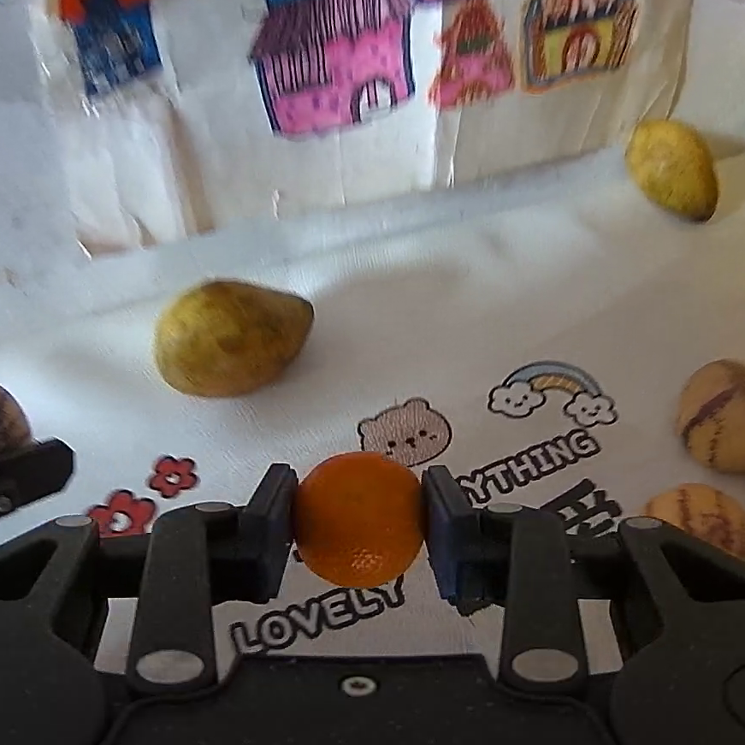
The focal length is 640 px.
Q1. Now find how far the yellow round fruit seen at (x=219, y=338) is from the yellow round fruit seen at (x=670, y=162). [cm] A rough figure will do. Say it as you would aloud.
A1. twenty-nine centimetres

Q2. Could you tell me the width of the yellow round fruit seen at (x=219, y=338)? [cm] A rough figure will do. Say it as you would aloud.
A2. seven centimetres

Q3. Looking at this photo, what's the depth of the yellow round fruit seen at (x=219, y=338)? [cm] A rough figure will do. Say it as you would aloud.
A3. twenty-six centimetres

